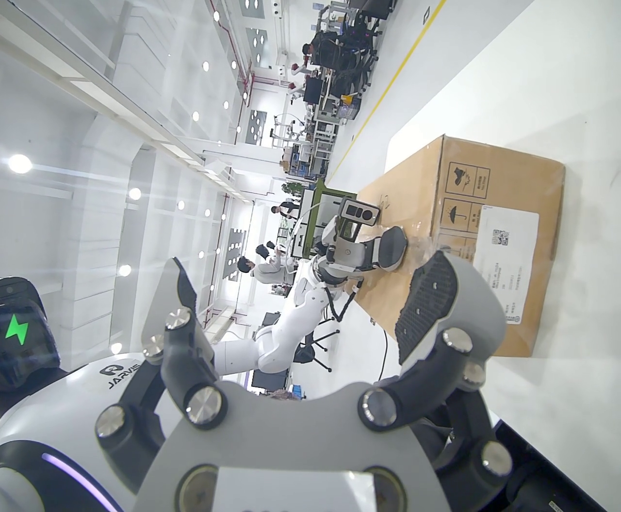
The z-distance from the camera to the point at column 421, row 83 is 2.06 m.
Taking the point at column 77, row 248 as the reference, the point at column 132, row 217 is farther away by 0.76 m.
Compared with the point at column 403, row 379, the point at column 488, row 277 is farther from the lens by 0.19 m.
Taking depth into account, the point at column 467, row 56 and the point at column 132, row 217 are 5.65 m apart.
From the look of it, the point at column 467, row 56 is 1.44 m from the camera.
The distance between the lens and the point at column 469, row 222 is 0.25 m.
